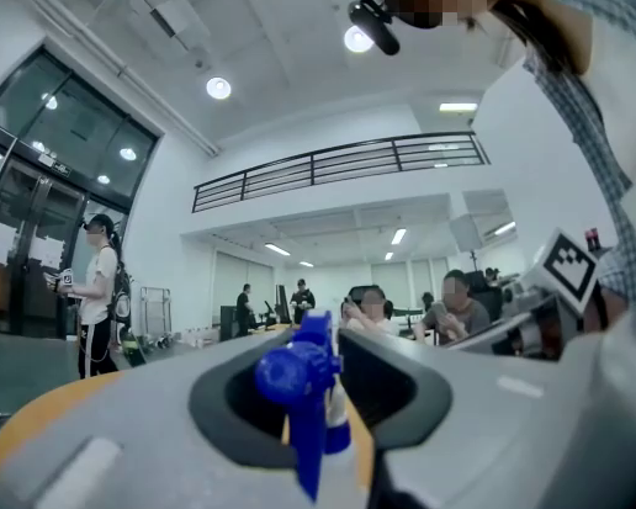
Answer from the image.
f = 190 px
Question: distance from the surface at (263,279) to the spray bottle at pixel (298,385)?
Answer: 17.9 feet

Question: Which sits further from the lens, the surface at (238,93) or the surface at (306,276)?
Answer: the surface at (306,276)

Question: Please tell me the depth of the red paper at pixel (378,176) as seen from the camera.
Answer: I can't answer that: there isn't a red paper in the photo.

